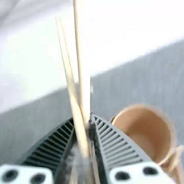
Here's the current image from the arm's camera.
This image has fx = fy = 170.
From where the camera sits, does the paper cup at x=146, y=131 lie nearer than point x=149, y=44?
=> yes
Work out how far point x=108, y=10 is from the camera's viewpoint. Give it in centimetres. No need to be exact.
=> The depth is 37 centimetres.
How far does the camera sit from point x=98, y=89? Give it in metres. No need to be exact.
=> 0.47 metres.
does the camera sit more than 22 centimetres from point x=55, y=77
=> yes
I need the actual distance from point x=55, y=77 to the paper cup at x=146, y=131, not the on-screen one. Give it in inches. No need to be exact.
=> Looks like 12 inches.
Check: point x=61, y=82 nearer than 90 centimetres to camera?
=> yes
